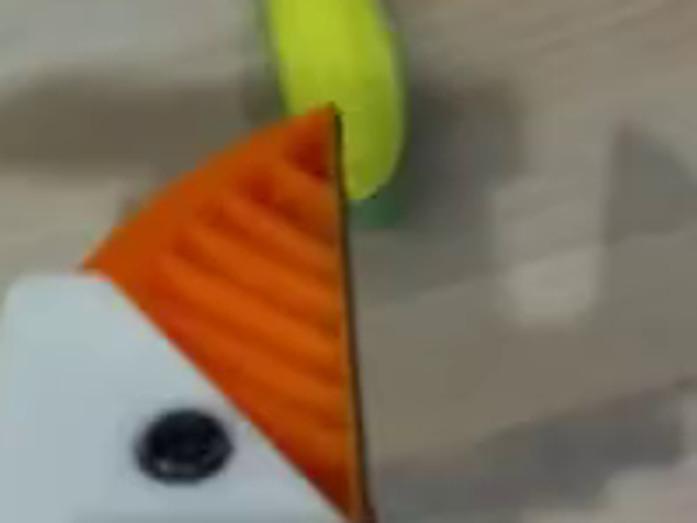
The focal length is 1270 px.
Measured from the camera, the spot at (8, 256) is 0.372 metres away.
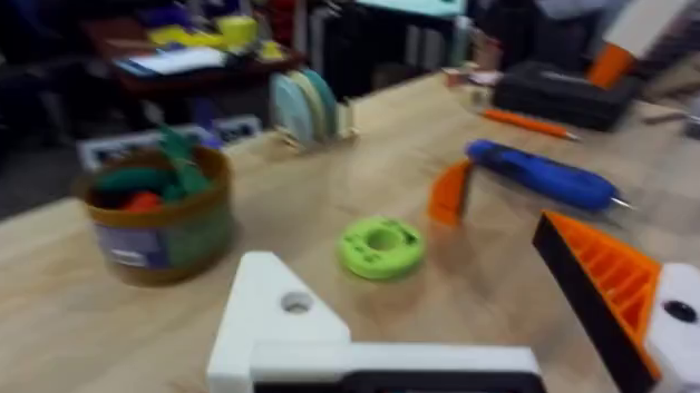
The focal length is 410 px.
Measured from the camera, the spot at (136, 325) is 0.366 metres away.
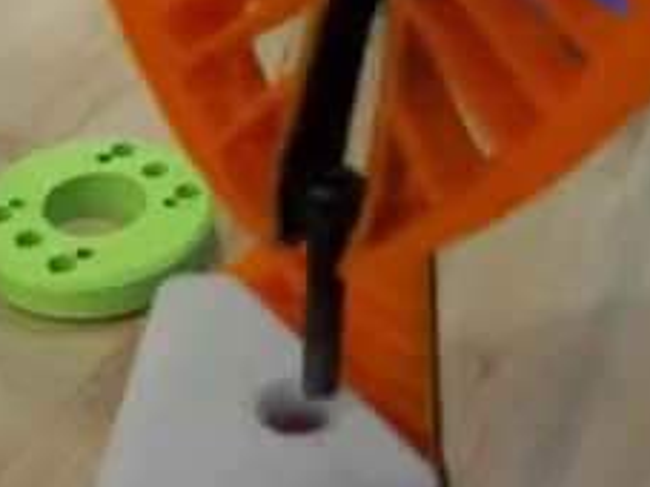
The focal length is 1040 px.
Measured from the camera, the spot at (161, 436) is 0.109 metres away.
